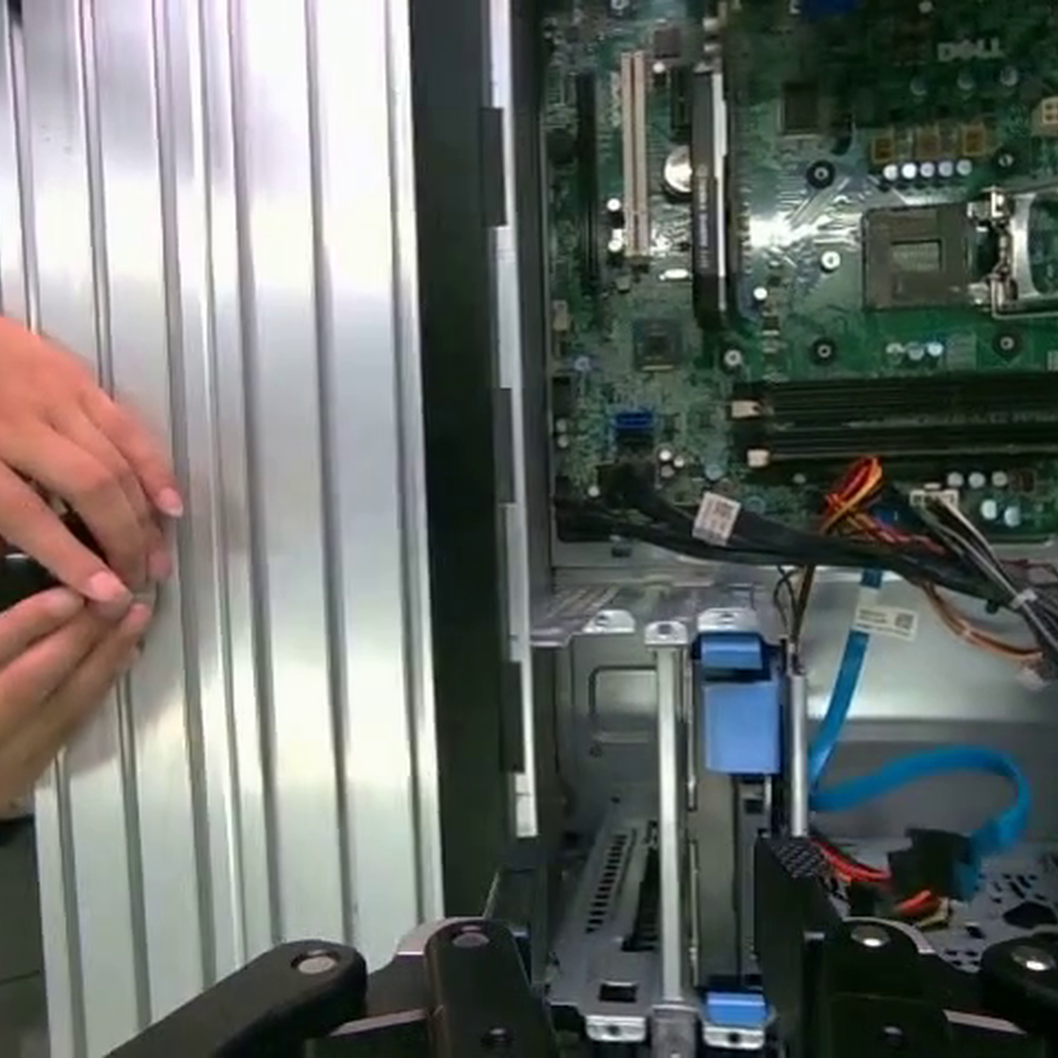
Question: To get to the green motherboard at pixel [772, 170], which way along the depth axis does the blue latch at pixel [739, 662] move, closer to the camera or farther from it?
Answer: Farther.

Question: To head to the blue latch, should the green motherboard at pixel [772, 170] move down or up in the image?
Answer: Down.

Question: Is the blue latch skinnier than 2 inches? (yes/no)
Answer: Yes.

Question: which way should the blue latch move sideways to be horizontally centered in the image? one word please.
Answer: Left.

